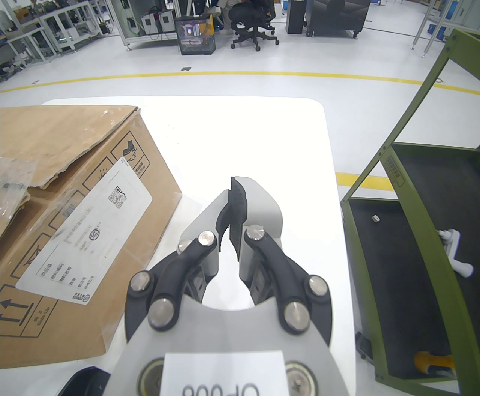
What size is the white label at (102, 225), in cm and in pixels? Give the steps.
Physical span ~ 12.9 cm
Edge pixels: (49, 296), (138, 179)
Span in the image = sqrt((138 - 49)**2 + (296 - 179)**2) = 147 px
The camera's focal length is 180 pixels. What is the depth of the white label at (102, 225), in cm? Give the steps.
Distance = focal length * physical span / span in the image = 180 * 12.9 / 147 = 15.8 cm
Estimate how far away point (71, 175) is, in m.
0.14
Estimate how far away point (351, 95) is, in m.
1.59
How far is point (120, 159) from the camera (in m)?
0.18
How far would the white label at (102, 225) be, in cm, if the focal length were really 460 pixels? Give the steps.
Distance = focal length * physical span / span in the image = 460 * 12.9 / 147 = 40.4 cm
